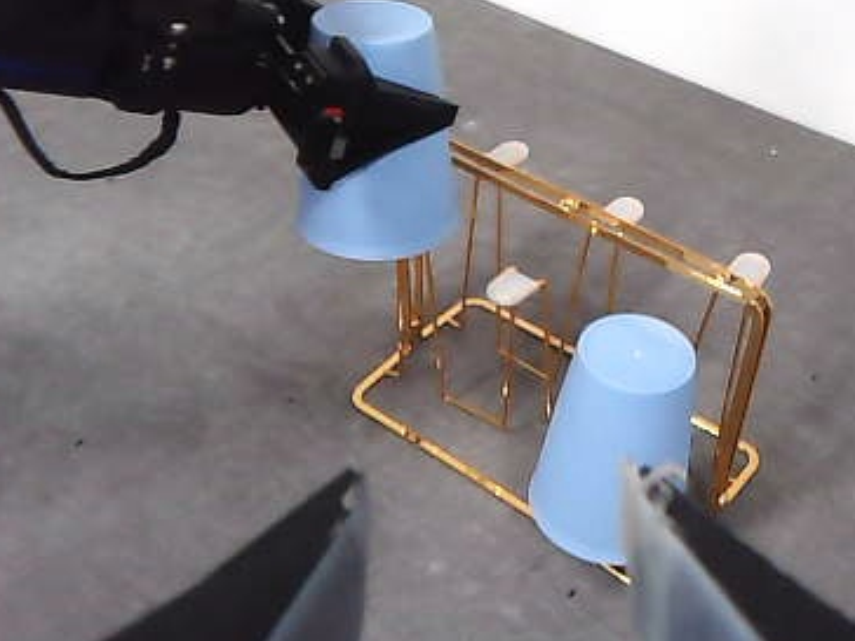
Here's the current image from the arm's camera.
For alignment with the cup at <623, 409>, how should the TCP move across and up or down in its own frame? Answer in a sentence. It's 2.0 inches to the right and 5.9 inches down in the gripper's frame.
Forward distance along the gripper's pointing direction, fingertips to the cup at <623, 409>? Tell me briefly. Roughly 12.2 inches ahead of the tips.
